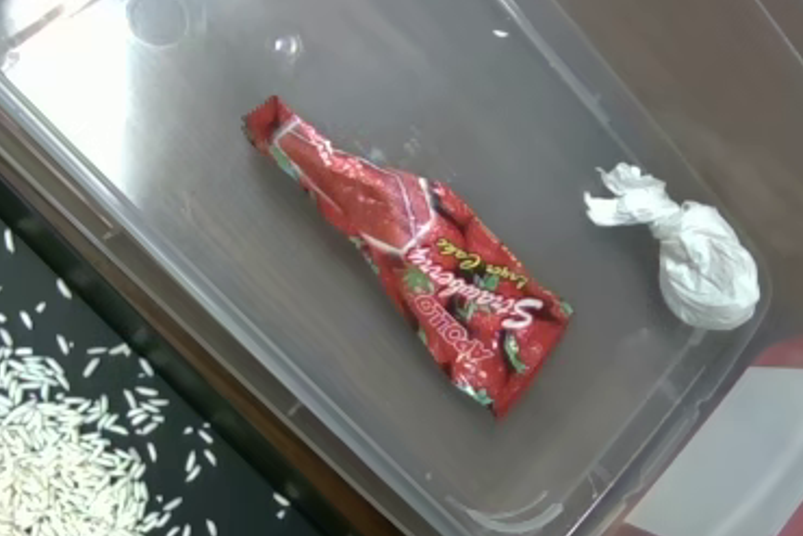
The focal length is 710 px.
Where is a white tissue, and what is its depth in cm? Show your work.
Position in the image: (710, 289)
Opposite edges: (613, 169), (747, 320)
Size in pixels = √((747 − 613)² + (320 − 169)²) = 202 px
Real size ≈ 7.9 cm
Depth = focal length × real size / size in pixels = 710 × 7.9 / 202 = 27.8 cm
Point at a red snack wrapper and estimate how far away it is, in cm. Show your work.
Position in the image: (489, 317)
Opposite edges: (268, 102), (536, 370)
Size in pixels = √((536 − 268)² + (370 − 102)²) = 379 px
Real size ≈ 13.4 cm
Depth = focal length × real size / size in pixels = 710 × 13.4 / 379 = 25.1 cm
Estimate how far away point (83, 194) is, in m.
0.227
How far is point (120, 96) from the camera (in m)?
0.237
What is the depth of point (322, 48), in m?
0.258
